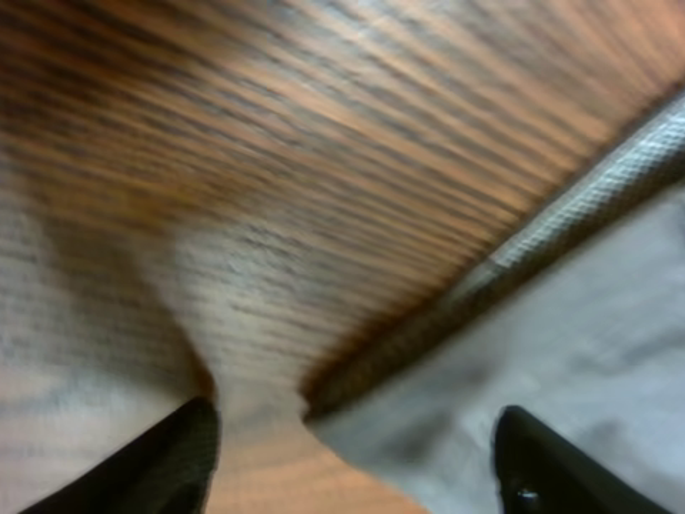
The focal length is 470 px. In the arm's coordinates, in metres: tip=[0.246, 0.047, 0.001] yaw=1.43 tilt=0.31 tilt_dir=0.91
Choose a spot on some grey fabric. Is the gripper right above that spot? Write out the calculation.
Grey fabric: at (648, 347)
Where the gripper would land: (343, 381)
Gap right in the image ~ 0.090 m
Gap up in the image ~ -0.014 m, after correcting for the viewing angle (in raw pixels, the point is above the landing spot)
Image right, in the arm's axes = (cos(yaw), sin(yaw)) = (cos(1.43), sin(1.43)) = (0.140, 0.990)
Image up, in the arm's axes = (-sin(yaw), cos(yaw)) = (-0.990, 0.140)
Move = gap right * image right + gap up * image up = 0.090 * (0.140, 0.990) + (-0.014) * (-0.990, 0.140) = (0.026, 0.087) m
Goal = tip + move = (0.246, 0.047) + (0.026, 0.087) = (0.272, 0.134) m
Distance to move = sqrt(0.026**2 + 0.087**2) = 0.091 m
Lined up (within 0.02 m)? 0.091 >= 0.02, so no
